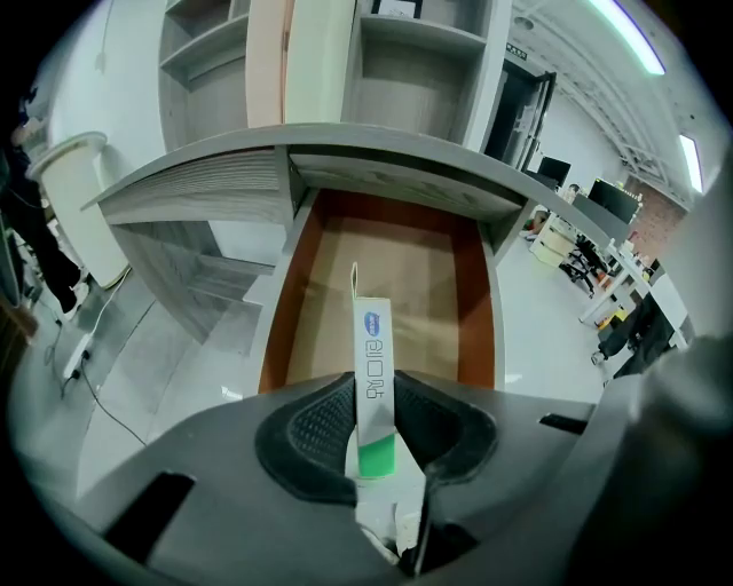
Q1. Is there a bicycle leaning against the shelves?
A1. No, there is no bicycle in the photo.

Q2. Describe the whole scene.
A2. A gripper with black fingers holds a slim white box with a green end in front of an open, empty-looking drawer in a grey wood-grain desk. Shelves stand above the desktop, and cables lie on the pale tiled floor at the left. To the right is an office area with monitors, desks and bright ceiling lights.

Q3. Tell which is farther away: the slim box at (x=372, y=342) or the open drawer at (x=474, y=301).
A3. The open drawer

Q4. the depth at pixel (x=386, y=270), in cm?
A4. Around 18.8 centimeters

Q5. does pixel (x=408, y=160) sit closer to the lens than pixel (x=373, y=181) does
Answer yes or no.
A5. Yes

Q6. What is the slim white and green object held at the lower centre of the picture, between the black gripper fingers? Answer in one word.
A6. Box

